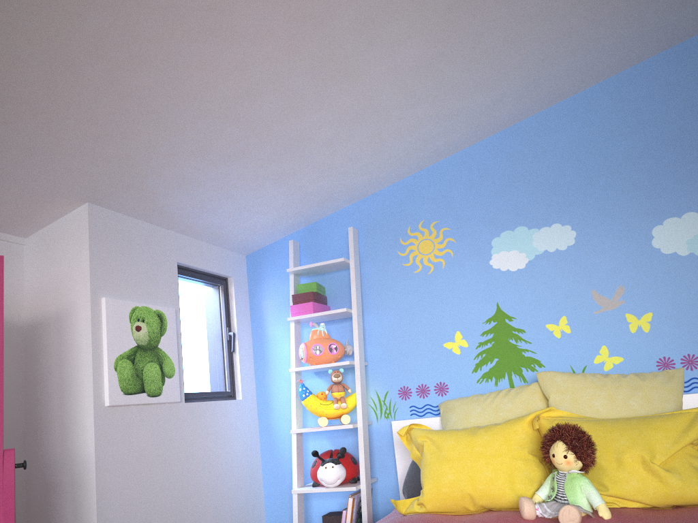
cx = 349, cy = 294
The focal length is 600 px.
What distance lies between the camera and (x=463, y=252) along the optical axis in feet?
10.2

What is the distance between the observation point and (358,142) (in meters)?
2.74

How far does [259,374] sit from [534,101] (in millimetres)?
2059

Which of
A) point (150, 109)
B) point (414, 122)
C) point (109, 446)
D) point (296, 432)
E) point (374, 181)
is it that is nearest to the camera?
point (150, 109)

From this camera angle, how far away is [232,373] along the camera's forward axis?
3.34 metres

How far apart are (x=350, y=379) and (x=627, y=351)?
1371 millimetres

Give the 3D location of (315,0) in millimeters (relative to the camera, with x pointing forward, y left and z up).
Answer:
(1834, 103, 895)

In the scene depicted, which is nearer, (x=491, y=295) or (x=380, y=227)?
(x=491, y=295)

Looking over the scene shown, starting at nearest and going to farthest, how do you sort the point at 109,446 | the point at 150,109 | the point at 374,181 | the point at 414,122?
1. the point at 150,109
2. the point at 109,446
3. the point at 414,122
4. the point at 374,181

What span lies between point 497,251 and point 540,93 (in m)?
0.77

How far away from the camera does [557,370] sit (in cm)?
285

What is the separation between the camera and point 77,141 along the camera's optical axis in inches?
82.9

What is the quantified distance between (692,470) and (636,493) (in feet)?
0.65

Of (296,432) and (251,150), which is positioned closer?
(251,150)

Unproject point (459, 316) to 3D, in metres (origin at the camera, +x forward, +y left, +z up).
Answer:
(3.06, -0.56, -0.11)

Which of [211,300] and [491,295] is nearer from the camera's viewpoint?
[491,295]

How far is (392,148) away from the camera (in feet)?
9.51

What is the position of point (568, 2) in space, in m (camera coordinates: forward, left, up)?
(2.25, -0.82, 1.09)

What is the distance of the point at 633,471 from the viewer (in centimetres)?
202

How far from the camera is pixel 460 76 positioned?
8.18ft

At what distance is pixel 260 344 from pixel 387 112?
61.3 inches

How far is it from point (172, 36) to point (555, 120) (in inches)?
77.5

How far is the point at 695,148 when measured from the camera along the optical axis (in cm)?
274
